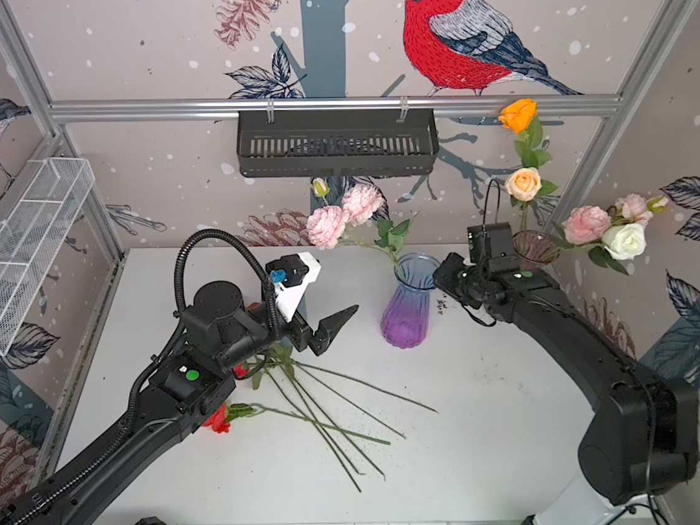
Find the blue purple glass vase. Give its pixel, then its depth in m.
(405, 320), 1.095 m
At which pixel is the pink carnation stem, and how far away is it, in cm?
(588, 224), 82.9 cm
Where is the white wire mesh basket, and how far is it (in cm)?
(46, 197), 91.9 cm
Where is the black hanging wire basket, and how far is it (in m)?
(299, 147), 1.097 m
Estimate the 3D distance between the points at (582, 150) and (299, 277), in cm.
90.5
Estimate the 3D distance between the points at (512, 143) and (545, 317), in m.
0.521
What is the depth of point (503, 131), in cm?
93.3
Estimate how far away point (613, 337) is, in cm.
99.9
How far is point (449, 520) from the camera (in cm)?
81.3
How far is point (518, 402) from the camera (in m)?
0.944
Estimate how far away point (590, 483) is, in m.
0.510
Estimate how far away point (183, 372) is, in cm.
54.4
